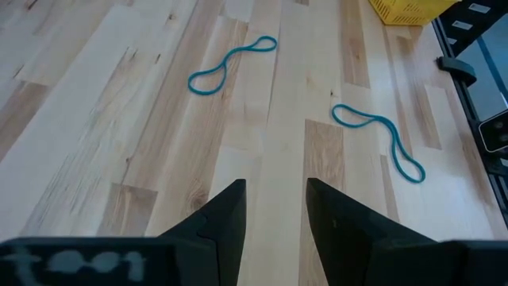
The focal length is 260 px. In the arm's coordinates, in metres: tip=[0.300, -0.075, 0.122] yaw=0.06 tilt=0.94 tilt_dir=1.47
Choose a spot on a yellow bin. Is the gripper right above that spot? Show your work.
Yellow bin: pixel (399, 12)
Spot straight below the gripper: (234, 250)
Gap right in the image: about 0.237 m
Gap up in the image: about 0.352 m
Image right, in the arm's axes = (cos(yaw), sin(yaw)) = (cos(0.06), sin(0.06)) = (0.998, 0.060)
Image up, in the arm's axes = (-sin(yaw), cos(yaw)) = (-0.060, 0.998)
Move = gap right * image right + gap up * image up = 0.237 * (0.998, 0.060) + 0.352 * (-0.060, 0.998) = (0.215, 0.366) m
Target = tip + move = (0.300, -0.075) + (0.215, 0.366) = (0.515, 0.291) m
Length of the move = sqrt(0.215^2 + 0.366^2) = 0.424 m
Lined up (within 0.02 m)? 0.424 >= 0.02, so no
